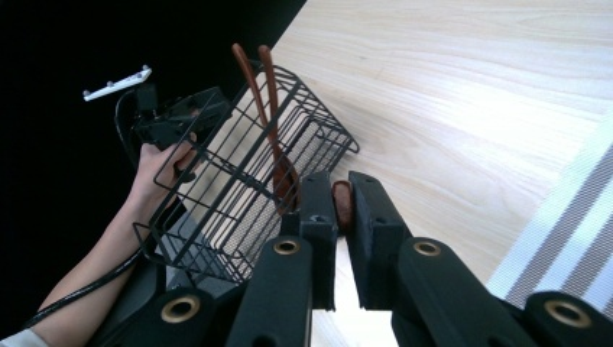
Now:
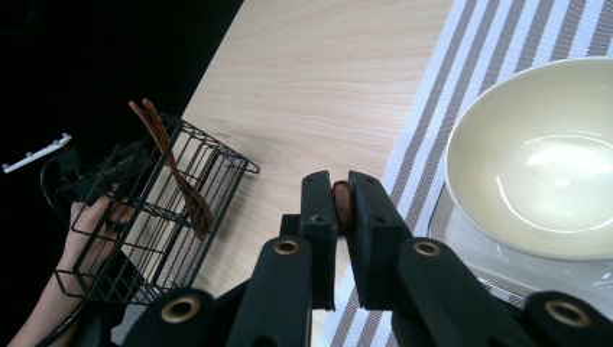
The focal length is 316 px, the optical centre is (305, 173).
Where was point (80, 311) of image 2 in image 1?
[138, 255]
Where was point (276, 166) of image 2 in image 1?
[383, 151]
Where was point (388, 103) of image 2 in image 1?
[560, 104]
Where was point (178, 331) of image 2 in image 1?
on the gripper
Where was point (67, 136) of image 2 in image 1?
[147, 69]
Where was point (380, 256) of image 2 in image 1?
on the gripper
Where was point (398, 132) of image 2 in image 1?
[574, 146]
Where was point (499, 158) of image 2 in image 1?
out of view
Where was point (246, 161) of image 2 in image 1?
[350, 137]
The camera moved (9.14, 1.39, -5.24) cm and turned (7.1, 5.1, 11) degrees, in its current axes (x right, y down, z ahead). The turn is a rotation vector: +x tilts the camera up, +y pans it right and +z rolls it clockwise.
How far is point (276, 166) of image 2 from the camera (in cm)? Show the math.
Match in image 1: (383, 151)
Lens distortion: small
Corrected for the turn = (383, 151) rotated by (-7.1, -5.1, -11) degrees = (352, 179)
Shift in x = 352 − 276 = 76 px
Pixels from centre = 352 − 305 = 47 px
Depth = (focal length × move right − pixels from centre × move ahead) / shift = (316 × 9.14 − 47 × (-5.24)) / 76 = (2888.24 − (-246.28)) / 76 = 3134.52 / 76 = 41.2 cm
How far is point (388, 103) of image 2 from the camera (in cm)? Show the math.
Match in image 1: (560, 104)
Lens distortion: small
Corrected for the turn = (560, 104) rotated by (-7.1, -5.1, -11) degrees = (499, 106)
Shift in x = 499 − 388 = 111 px
Pixels from centre = 499 − 305 = 194 px
Depth = (focal length × move right − pixels from centre × move ahead) / shift = (316 × 9.14 − 194 × (-5.24)) / 111 = (2888.24 − (-1016.56)) / 111 = 3904.8 / 111 = 35.2 cm
